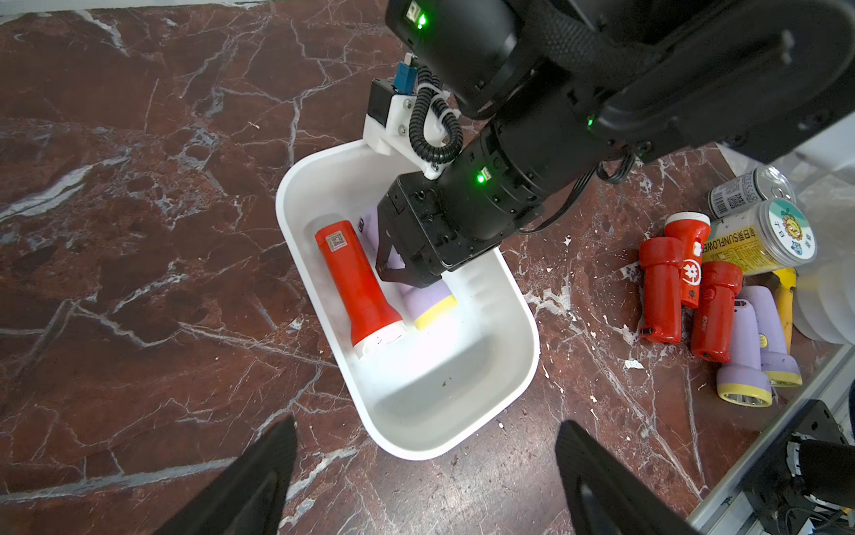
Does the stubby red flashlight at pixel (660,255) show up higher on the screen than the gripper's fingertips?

Yes.

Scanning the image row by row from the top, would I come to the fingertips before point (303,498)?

Yes.

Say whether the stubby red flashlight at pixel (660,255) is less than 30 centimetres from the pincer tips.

No.

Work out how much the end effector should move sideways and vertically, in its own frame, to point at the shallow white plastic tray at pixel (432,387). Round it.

Right 1 centimetre, down 14 centimetres.

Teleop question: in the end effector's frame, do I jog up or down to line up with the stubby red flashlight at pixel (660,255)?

The gripper should go down.

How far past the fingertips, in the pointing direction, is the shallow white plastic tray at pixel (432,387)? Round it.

15 centimetres.

